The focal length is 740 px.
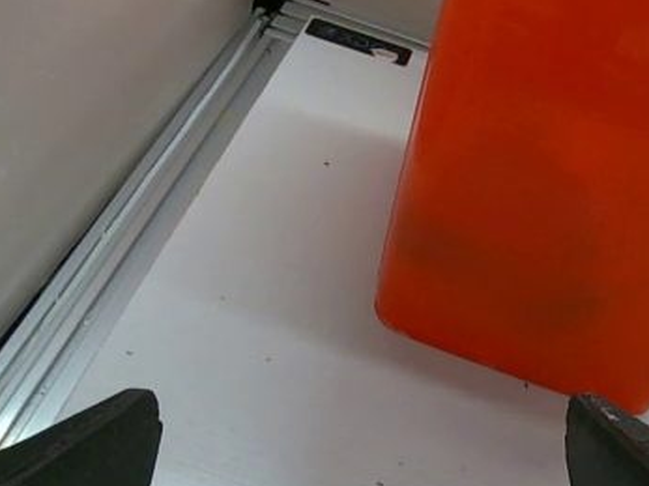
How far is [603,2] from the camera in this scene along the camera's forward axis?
1.044 feet

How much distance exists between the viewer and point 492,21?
0.349m

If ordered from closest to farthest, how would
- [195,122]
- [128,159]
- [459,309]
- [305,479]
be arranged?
[305,479] → [459,309] → [128,159] → [195,122]

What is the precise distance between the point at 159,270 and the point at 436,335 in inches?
8.19

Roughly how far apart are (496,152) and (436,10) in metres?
0.460

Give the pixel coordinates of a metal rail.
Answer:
(101, 285)

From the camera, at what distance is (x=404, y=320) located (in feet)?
1.733

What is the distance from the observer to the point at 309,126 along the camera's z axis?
0.684m

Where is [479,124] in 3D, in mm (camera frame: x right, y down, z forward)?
(82, -62, 390)

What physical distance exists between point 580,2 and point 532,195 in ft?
0.378

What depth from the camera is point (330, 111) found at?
703 millimetres

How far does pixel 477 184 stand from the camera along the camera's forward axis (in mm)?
417

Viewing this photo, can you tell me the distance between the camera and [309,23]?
794 mm

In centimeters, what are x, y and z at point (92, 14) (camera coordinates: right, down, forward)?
(-15.0, -14.8, 51.1)

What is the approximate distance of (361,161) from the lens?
663 mm

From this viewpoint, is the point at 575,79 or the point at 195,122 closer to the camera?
the point at 575,79

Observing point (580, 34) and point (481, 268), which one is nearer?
point (580, 34)

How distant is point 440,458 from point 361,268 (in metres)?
0.168
